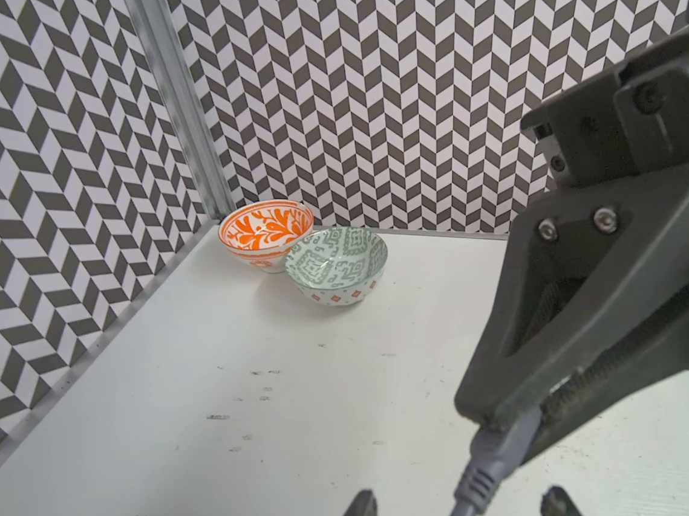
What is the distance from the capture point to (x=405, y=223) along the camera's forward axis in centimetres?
68.6

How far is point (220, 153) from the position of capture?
0.688 meters

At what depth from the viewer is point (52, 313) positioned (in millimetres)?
478

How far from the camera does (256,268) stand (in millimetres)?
591

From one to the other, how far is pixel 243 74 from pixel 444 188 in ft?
1.055

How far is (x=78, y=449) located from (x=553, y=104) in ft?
1.510

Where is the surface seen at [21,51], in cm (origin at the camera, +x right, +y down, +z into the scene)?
(-27.6, -17.2, 45.0)

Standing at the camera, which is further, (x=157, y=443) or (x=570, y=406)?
(x=157, y=443)

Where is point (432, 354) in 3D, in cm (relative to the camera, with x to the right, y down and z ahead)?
(9.8, 9.9, 42.7)

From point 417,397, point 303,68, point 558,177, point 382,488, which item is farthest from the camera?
point 303,68

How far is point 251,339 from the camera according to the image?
1.605ft

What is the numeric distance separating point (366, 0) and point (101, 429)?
20.48 inches

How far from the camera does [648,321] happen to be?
0.293 feet

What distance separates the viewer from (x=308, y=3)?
54.5 cm

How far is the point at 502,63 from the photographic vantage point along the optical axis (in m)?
0.518

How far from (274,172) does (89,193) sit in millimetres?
246

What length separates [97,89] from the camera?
20.45 inches

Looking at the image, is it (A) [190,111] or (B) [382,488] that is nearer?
(B) [382,488]

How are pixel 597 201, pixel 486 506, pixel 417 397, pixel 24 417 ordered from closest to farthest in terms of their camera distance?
pixel 486 506
pixel 597 201
pixel 417 397
pixel 24 417

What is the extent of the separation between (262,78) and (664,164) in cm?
59.0

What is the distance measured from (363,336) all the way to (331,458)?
13.4 cm

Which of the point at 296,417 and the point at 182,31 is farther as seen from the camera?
the point at 182,31

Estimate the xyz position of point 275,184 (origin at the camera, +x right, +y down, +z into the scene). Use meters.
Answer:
(-0.100, -0.108, 0.700)
